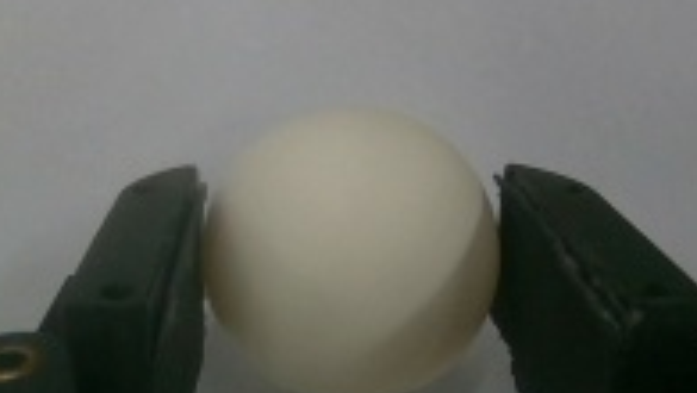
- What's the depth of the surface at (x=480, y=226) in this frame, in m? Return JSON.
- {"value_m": 0.086}
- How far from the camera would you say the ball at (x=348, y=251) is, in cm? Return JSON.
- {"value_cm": 7.9}
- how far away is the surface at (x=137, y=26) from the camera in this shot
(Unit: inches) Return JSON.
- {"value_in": 6.1}
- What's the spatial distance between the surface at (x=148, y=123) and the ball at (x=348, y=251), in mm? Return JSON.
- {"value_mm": 75}
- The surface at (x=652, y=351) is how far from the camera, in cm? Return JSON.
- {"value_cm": 6.7}
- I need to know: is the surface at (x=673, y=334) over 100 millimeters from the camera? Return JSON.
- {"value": false}
